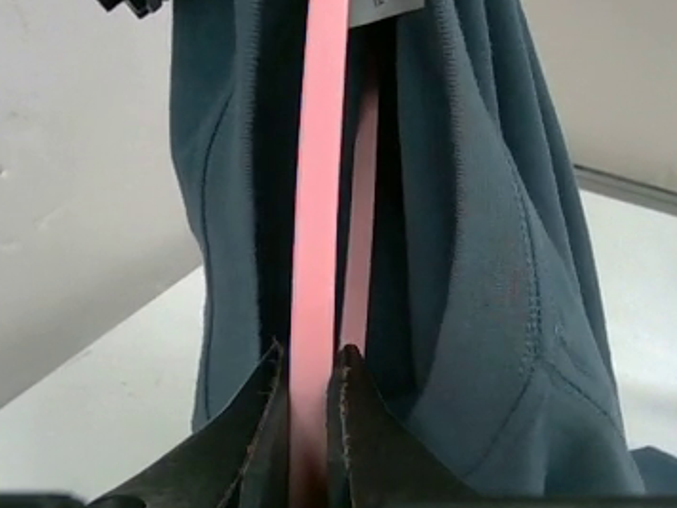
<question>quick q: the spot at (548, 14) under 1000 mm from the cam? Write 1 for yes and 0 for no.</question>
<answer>1</answer>
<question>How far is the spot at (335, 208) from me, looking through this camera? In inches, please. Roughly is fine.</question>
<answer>6</answer>
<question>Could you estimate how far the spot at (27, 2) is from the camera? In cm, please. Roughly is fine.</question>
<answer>62</answer>
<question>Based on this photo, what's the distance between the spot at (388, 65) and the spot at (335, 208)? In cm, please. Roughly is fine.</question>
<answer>8</answer>
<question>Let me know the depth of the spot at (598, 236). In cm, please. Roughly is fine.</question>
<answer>72</answer>
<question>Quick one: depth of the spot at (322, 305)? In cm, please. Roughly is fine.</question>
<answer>13</answer>
